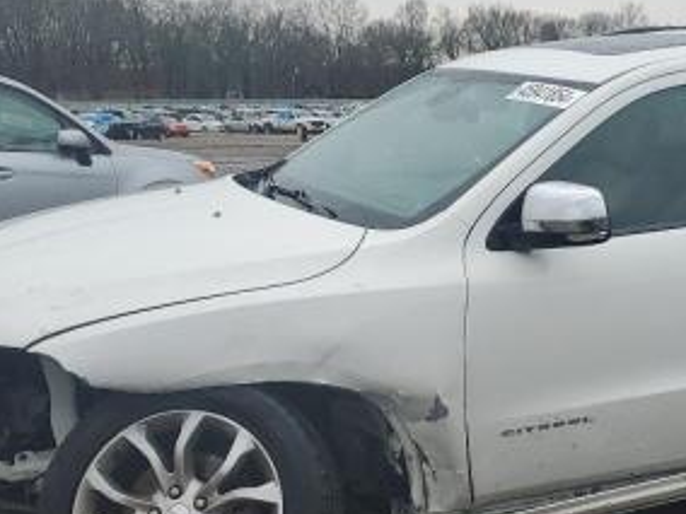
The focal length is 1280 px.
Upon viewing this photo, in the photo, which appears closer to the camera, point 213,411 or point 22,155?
point 213,411

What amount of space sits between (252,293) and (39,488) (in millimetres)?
828

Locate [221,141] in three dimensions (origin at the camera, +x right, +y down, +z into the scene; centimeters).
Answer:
(-577, -551, 6323)

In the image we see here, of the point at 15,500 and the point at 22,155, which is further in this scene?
the point at 22,155

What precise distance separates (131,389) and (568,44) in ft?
7.39

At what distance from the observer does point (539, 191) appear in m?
3.60

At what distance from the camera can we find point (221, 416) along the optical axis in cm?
347

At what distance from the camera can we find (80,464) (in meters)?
3.45

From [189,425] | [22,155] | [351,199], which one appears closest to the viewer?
[189,425]

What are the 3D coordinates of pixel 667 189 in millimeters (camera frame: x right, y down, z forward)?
(1021, -216, 3974)

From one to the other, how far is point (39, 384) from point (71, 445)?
380 millimetres

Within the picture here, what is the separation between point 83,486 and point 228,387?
0.46m

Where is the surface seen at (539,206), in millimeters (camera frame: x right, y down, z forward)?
(553, -144, 3591)

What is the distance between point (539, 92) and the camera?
4178 mm

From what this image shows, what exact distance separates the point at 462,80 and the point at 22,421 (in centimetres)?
198

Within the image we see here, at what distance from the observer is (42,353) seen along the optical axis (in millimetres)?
3418

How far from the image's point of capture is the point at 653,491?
12.9 ft

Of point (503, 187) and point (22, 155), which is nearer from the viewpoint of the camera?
point (503, 187)

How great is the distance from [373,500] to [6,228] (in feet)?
5.19

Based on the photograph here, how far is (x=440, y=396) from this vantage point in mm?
3608

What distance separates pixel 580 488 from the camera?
12.6 ft

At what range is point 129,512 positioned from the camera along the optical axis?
11.4 ft

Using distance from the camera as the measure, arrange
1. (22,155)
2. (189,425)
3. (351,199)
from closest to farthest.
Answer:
(189,425) → (351,199) → (22,155)
